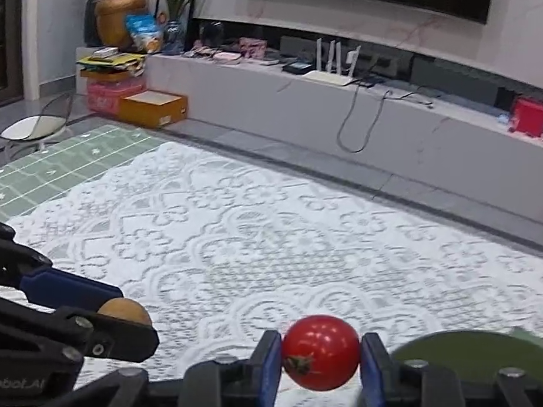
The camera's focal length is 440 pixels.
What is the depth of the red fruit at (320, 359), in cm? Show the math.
Real span ≈ 2.6 cm
Endpoints: (320, 315), (320, 391)
Span in the image = 391 - 315 = 76 px
Distance from the camera = focal length · real span / span in the image = 440 · 2.6 / 76 = 15.1 cm
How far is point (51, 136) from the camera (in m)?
1.312
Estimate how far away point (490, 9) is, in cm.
157.9
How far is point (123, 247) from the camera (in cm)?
46.4
